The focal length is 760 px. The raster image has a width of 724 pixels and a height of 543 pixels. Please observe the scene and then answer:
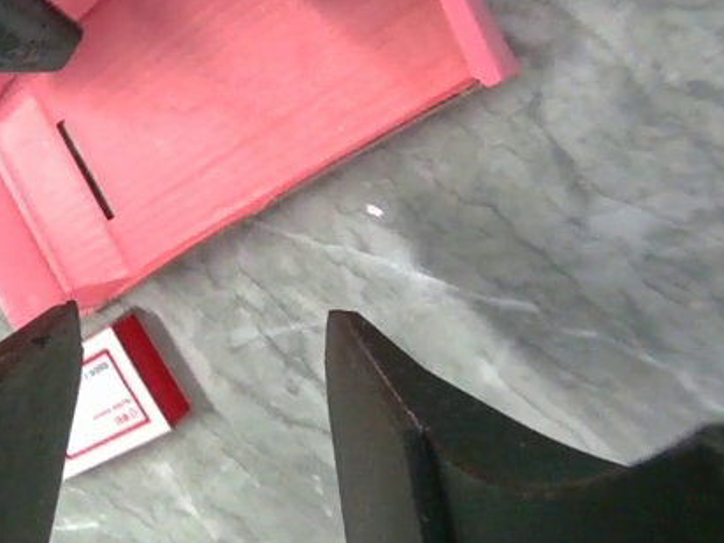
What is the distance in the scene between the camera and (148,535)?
268 millimetres

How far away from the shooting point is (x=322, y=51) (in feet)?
0.622

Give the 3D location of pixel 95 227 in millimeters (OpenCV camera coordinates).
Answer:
(-83, -13, 227)

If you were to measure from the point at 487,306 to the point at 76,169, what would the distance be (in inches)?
4.98

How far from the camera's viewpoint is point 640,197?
183mm

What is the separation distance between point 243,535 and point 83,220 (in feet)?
0.380

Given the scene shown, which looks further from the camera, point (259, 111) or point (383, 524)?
point (259, 111)

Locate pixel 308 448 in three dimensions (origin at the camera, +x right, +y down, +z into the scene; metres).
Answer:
(-0.017, 0.053, 0.233)

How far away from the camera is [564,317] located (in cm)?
19.7

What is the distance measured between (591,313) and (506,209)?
3.2cm

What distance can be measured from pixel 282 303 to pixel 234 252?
0.067ft

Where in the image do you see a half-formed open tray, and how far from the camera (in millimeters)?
(250, 44), 194 millimeters

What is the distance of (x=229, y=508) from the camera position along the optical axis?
25.1cm

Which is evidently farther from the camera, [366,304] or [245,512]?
[245,512]

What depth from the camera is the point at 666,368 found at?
19.3cm

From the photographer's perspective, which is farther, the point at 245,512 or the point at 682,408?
the point at 245,512

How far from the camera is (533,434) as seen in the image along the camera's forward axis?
0.288 feet

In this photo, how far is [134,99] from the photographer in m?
0.209
